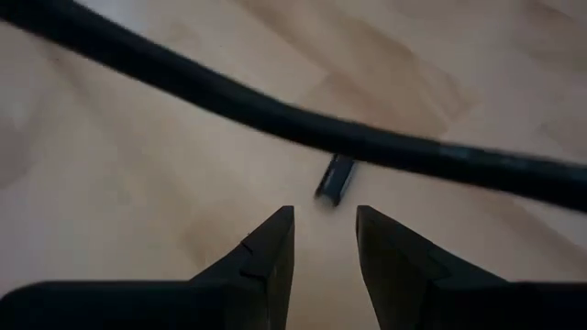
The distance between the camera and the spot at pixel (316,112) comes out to 18.3 centimeters.
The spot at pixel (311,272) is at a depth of 14.7 centimeters.
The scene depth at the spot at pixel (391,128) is 17.5 centimeters.
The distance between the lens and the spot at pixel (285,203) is 16.3 centimeters.
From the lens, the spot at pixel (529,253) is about 14.1 centimeters away.
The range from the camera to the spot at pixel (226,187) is 17.1 centimeters.
